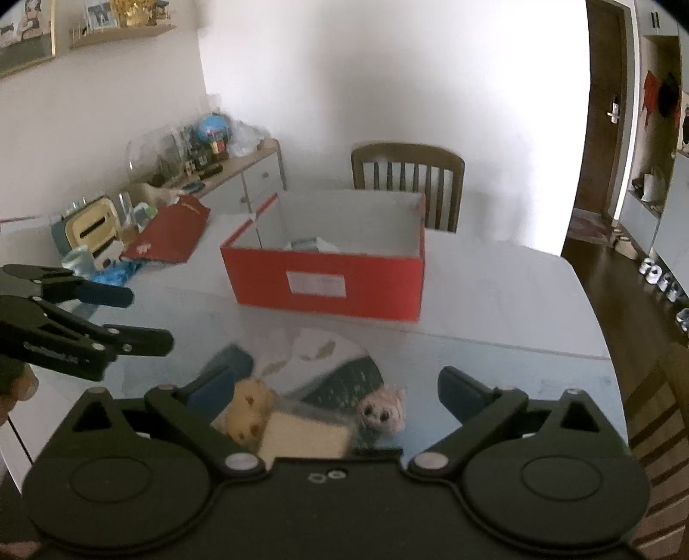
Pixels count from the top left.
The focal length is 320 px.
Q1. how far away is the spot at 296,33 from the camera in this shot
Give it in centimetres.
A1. 92.0 centimetres.

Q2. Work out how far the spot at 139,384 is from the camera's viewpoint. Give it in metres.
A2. 0.371 metres.

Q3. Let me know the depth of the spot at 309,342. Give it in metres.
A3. 0.414 metres.

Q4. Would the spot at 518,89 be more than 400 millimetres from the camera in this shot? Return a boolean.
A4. True

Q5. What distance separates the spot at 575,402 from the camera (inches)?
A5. 2.7 inches.

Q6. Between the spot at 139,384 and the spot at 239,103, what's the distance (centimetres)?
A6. 126.4 centimetres.

